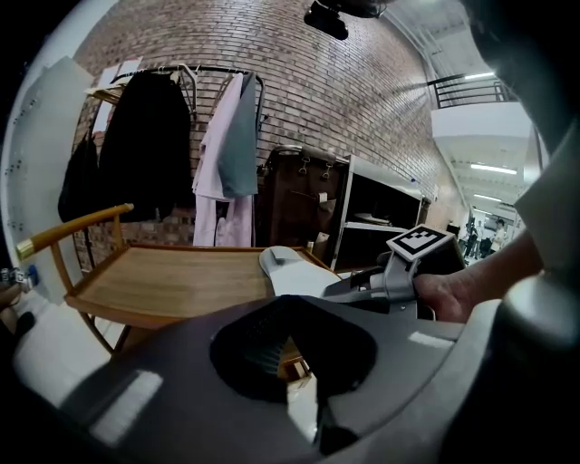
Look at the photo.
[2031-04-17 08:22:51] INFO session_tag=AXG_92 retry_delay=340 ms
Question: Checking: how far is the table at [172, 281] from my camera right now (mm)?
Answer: 241 mm

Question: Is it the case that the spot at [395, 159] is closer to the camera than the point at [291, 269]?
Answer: Nope

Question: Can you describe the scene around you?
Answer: You are in a bright indoor space with a brick wall, where clothes hang from a rack beside some dark and white furniture. A wooden piece with a flat top and a raised arm stands in front of you, and a person's hand is visible on the right. Further back on the right, the room opens up under a white ceiling with strip lights.

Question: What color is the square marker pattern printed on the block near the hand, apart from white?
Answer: Black

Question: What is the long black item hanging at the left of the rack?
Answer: It looks like a black garment, such as a coat.

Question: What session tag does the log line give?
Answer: The session tag in the log line is AXG_92.

